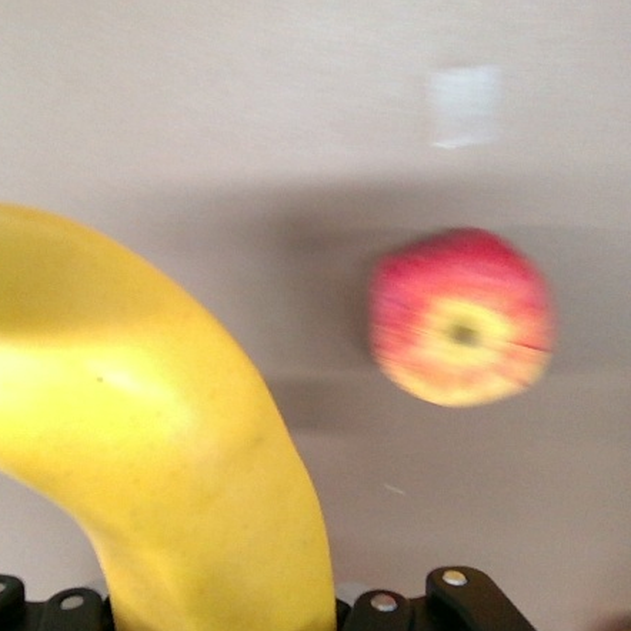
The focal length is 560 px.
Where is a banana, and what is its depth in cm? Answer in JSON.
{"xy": [7, 329], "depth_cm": 8.3}
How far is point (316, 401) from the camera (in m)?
0.292
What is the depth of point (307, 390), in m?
0.290
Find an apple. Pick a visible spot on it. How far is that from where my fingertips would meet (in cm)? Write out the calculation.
Where the fingertips would meet: at (223, 552), depth ≈ 16.4 cm
Apple: at (461, 323), depth ≈ 20.4 cm
Ahead = object depth - fingertip depth = 20.4 - 16.4 = 4.0 cm
Right of the fingertips ≈ 8.5 cm
Down from the fingertips ≈ -7.0 cm
Straight-line distance = √(ahead² + right² + down²) = √(4.0² + 8.5² + (-7.0)²) = 11.7 cm
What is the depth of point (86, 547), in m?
0.357
